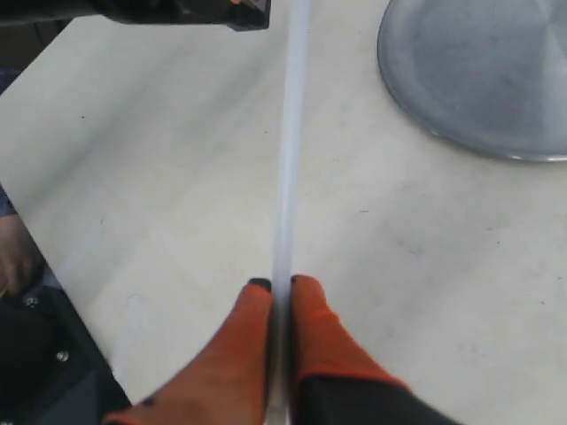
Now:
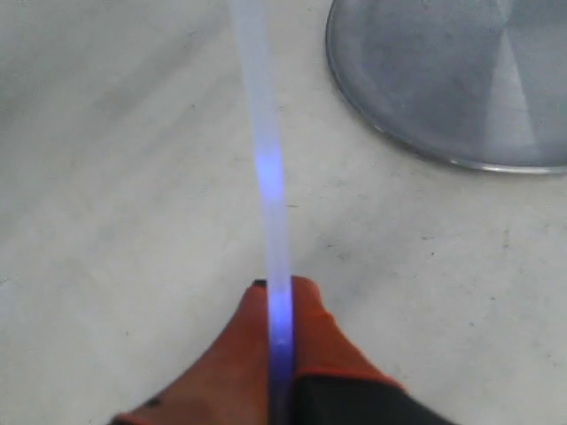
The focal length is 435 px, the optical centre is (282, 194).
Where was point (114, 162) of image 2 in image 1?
[202, 186]
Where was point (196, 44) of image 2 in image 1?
[260, 76]
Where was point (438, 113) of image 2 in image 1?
[491, 113]
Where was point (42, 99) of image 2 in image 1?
[134, 139]
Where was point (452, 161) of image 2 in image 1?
[509, 156]
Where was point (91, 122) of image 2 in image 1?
[178, 154]
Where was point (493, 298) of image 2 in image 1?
[560, 278]
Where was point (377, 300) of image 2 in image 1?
[450, 288]
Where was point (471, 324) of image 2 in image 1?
[542, 303]
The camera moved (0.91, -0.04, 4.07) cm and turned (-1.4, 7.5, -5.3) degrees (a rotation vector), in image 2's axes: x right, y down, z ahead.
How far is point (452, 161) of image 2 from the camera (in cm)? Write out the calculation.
In image 1: (509, 156)
Lens distortion: small
With the camera's turn undone = (509, 156) rotated by (1.4, -7.5, 5.3) degrees = (444, 165)
Disparity in x = 444 - 452 = -8 px, too small to triangulate
Depth by eye: about 27.5 cm
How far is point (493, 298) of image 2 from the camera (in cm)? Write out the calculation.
In image 1: (560, 278)
Lens distortion: small
With the camera's turn undone = (560, 278) rotated by (1.4, -7.5, 5.3) degrees = (477, 283)
Disparity in x = 477 - 493 = -16 px
Pixels from centre = 477 - 282 = 195 px
Depth = (focal length * move right - pixels from centre * move ahead) / disparity = (435 * 0.91 - 195 * 4.07) / (-16) = (395.85 - 793.65) / (-16) = -397.8 / (-16) = 24.9 cm
